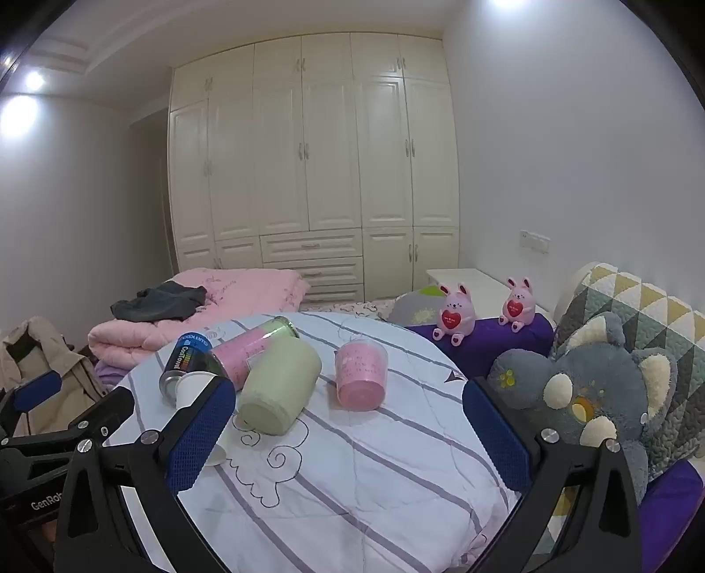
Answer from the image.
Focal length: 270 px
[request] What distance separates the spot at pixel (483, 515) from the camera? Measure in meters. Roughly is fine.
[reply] About 0.16 m
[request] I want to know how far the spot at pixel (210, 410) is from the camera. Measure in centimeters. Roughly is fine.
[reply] About 8 cm
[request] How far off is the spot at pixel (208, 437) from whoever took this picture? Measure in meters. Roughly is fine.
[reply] About 0.08 m
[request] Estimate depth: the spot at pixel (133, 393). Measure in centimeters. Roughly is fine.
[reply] About 31 cm
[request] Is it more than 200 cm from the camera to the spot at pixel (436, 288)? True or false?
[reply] False
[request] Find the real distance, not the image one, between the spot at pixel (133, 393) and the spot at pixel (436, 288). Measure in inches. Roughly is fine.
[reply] About 56 in
